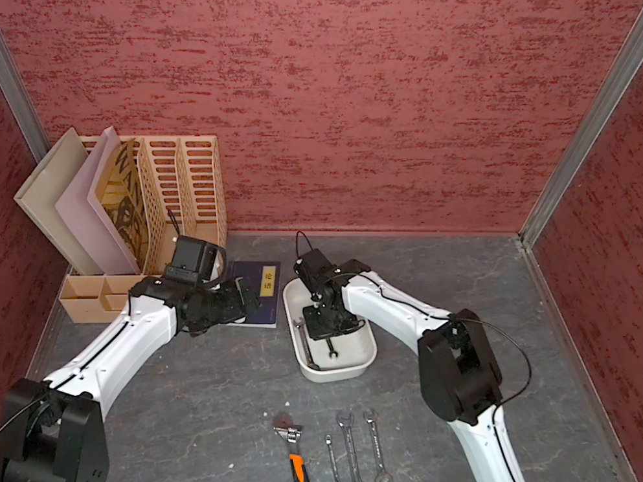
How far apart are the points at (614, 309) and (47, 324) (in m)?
1.245
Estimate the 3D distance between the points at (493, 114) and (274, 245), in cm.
58.3
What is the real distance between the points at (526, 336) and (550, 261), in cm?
26.8
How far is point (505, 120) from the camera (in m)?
1.016
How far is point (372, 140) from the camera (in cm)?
105.2
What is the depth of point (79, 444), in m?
0.440
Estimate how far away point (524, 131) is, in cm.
103.9
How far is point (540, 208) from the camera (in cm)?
117.7
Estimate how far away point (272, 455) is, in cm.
87.1
